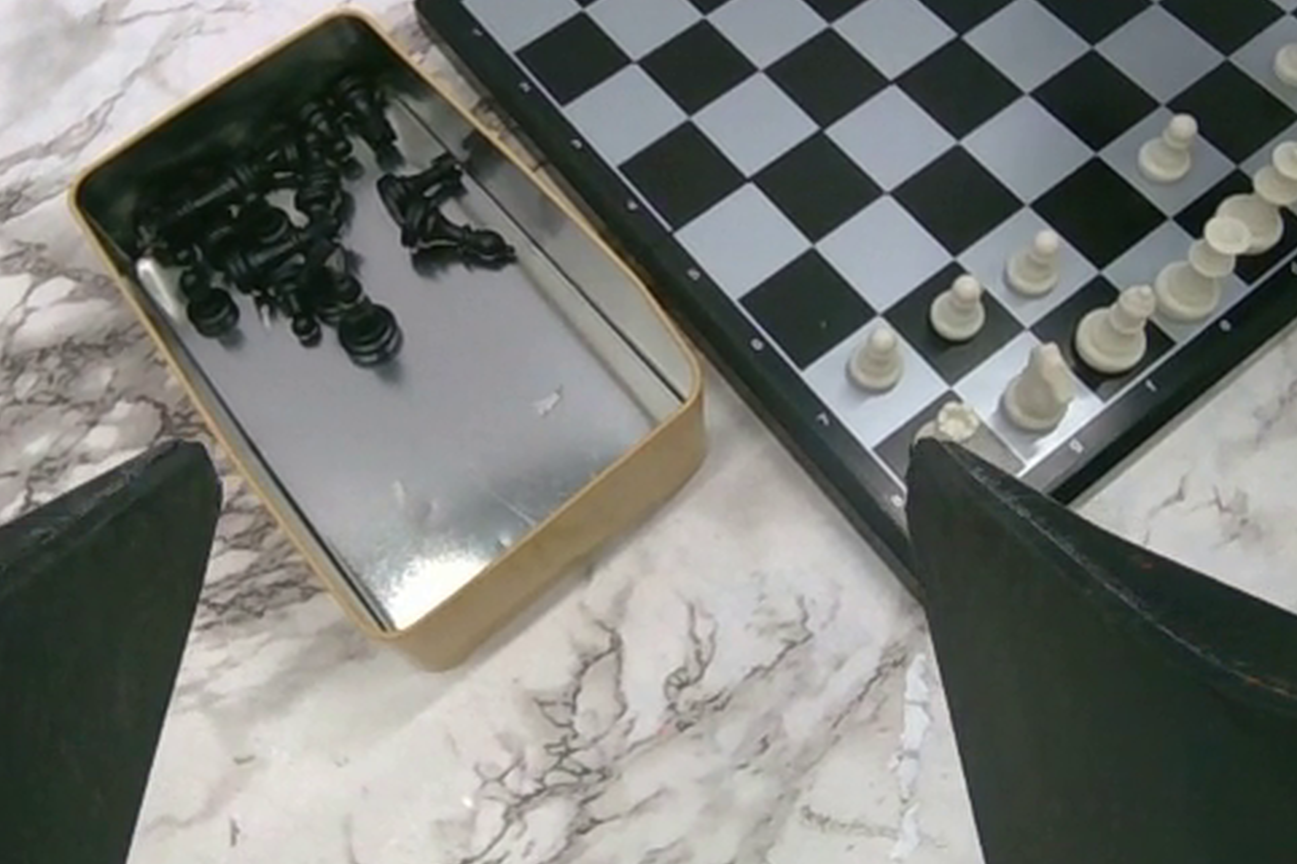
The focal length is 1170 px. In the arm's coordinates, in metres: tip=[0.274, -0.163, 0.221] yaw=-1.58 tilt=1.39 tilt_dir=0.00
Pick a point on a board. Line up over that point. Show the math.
Board: at (843, 47)
Where the gripper would land: (645, 746)
Gap right in the picture ≈ 0.077 m
Gap up in the picture ≈ 0.228 m
Picture right, in the arm's axes = (cos(yaw), sin(yaw)) = (cos(-1.58), sin(-1.58)) = (-0.009, -1.000)
Picture up, in the arm's axes = (-sin(yaw), cos(yaw)) = (1.000, -0.009)
Move = gap right × picture right + gap up × picture up = 0.077 × (-0.009, -1.000) + 0.228 × (1.000, -0.009) = (0.227, -0.079) m
Goal = tip + move = (0.274, -0.163) + (0.227, -0.079) = (0.501, -0.242) m
Length of the move = √(0.227² + (-0.079)²) = 0.240 m
Lined up before moving (within 0.02 m)? 0.240 ≥ 0.02, so no
